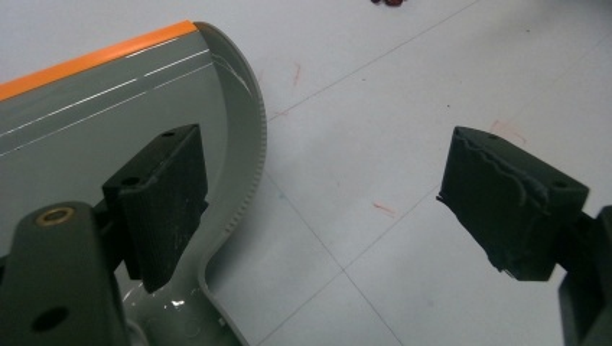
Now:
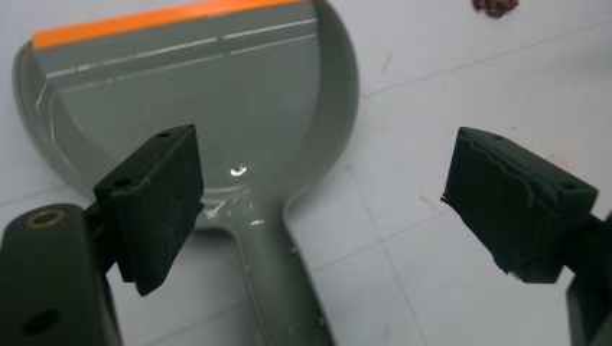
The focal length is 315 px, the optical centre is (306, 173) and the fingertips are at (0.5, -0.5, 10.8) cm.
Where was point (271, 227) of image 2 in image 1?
[192, 302]
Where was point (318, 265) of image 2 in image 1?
[274, 325]
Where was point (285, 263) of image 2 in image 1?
[219, 341]
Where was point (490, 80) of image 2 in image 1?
[409, 64]
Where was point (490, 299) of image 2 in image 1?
[486, 302]
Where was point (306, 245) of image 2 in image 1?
[252, 305]
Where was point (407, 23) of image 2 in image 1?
[308, 30]
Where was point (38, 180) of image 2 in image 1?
out of view
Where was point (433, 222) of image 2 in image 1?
[396, 230]
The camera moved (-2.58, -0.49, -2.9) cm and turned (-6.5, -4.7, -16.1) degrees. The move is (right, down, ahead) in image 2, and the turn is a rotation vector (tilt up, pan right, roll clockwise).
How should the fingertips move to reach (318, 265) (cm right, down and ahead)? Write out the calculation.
Match in image 1: (274, 325)
Lens distortion: small
With the camera's turn undone = (274, 325) rotated by (6.5, 4.7, 16.1) degrees = (267, 272)
Disparity in x = 267 − 318 = -51 px
Pixels from centre = 267 − 306 = -39 px
Depth = (focal length × move right − pixels from centre × move ahead) / disparity = (315 × (-2.58) − (-39) × (-2.9)) / (-51) = (-812.7 − 113.1) / (-51) = -925.8 / (-51) = 18.2 cm
Right of the camera = (x − centre x) × depth / focal length = (318 − 306) × 18.2 / 315 = 0.7 cm
Down from the camera = (y − centre y) × depth / focal length = (265 − 173) × 18.2 / 315 = 5.3 cm
Offset = (right, down, depth) − fingertips = (0.7, 5.3, 18.2) − (0.5, -0.5, 10.8) = (0.2, 5.8, 7.4) cm
Would closing now pinch that exact spot? no
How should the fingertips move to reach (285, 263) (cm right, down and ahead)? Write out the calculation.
Match in image 1: (219, 341)
Lens distortion: small
With the camera's turn undone = (219, 341) rotated by (6.5, 4.7, 16.1) degrees = (214, 270)
Disparity in x = 214 − 285 = -71 px
Pixels from centre = 214 − 306 = -92 px
Depth = (focal length × move right − pixels from centre × move ahead) / disparity = (315 × (-2.58) − (-92) × (-2.9)) / (-71) = (-812.7 − 266.8) / (-71) = -1079.5 / (-71) = 15.2 cm
Right of the camera = (x − centre x) × depth / focal length = (285 − 306) × 15.2 / 315 = -1.0 cm
Down from the camera = (y − centre y) × depth / focal length = (263 − 173) × 15.2 / 315 = 4.3 cm
Offset = (right, down, depth) − fingertips = (-1.0, 4.3, 15.2) − (0.5, -0.5, 10.8) = (-1.5, 4.8, 4.4) cm
Would closing now pinch that exact spot? no
